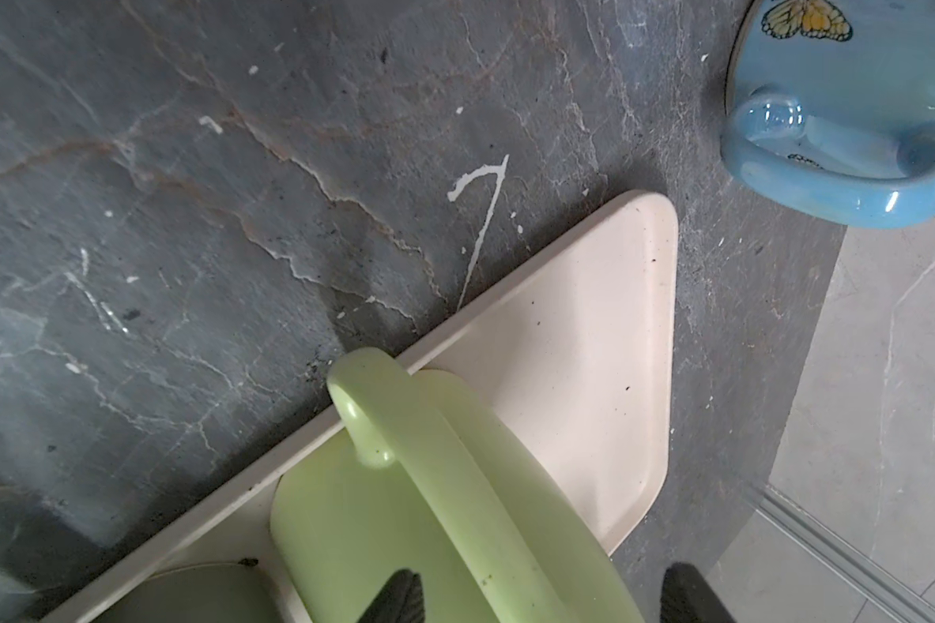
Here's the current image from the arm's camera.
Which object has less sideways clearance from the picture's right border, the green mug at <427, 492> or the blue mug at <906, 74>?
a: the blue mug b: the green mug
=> a
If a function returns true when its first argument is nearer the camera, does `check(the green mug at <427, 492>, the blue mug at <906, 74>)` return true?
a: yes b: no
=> a
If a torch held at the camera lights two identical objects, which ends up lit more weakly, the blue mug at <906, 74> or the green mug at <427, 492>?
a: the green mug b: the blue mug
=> b
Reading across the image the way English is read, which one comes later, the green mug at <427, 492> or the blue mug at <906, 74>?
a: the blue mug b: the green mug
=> a
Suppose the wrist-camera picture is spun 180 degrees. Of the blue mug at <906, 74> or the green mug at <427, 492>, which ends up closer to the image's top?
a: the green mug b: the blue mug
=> a
